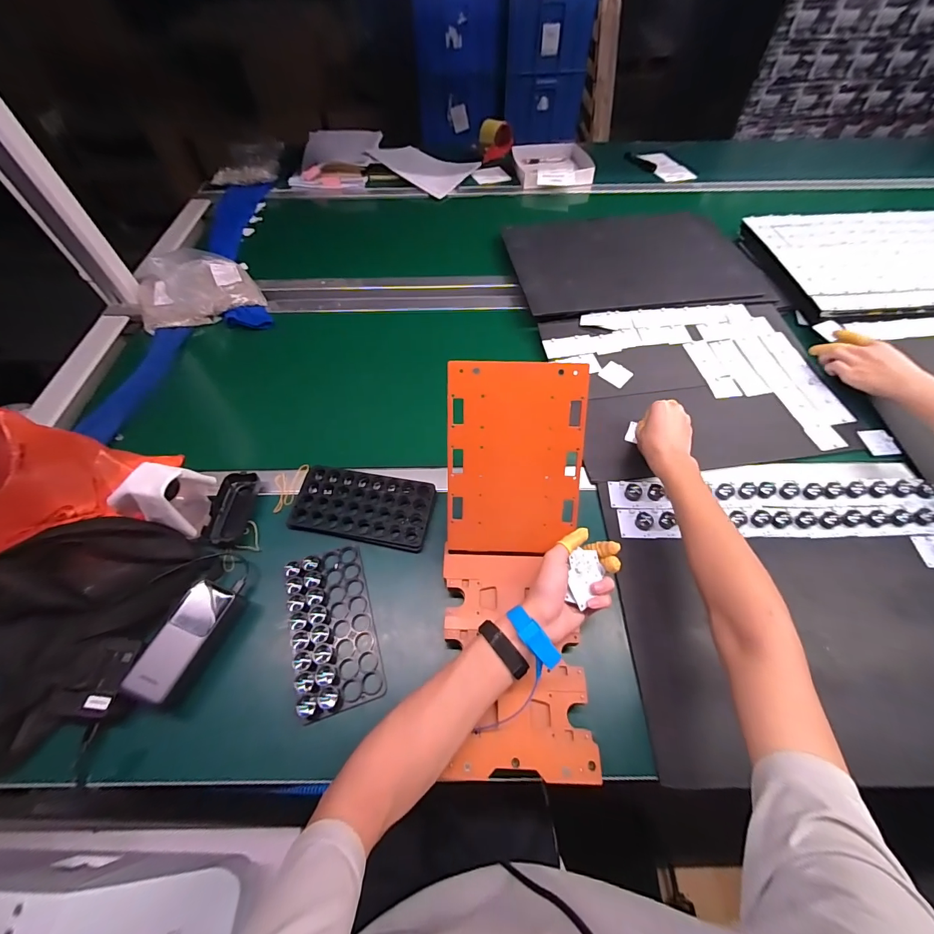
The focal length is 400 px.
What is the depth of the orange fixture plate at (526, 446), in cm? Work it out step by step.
Opposite edges: (517, 361), (517, 554)
Actual size ≈ 23.6 cm
Size in the image = 554 - 361 = 193 px
Depth = focal length × actual size / size in the image = 400 × 23.6 / 193 = 48.9 cm
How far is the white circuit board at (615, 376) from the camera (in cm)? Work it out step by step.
Opposite edges: (601, 368), (626, 384)
Actual size ≈ 5.5 cm
Size in the image = √((626 - 601)² + (384 - 368)²) = 30 px
Depth = focal length × actual size / size in the image = 400 × 5.5 / 30 = 73.3 cm
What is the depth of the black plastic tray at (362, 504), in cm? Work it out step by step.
Opposite edges: (297, 494), (429, 521)
Actual size ≈ 19.7 cm
Size in the image = √((429 - 297)² + (521 - 494)²) = 135 px
Depth = focal length × actual size / size in the image = 400 × 19.7 / 135 = 58.4 cm
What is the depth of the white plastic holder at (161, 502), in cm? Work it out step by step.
Opposite edges: (114, 490), (209, 521)
Actual size ≈ 13.4 cm
Size in the image = √((209 - 114)² + (521 - 490)²) = 100 px
Depth = focal length × actual size / size in the image = 400 × 13.4 / 100 = 53.6 cm
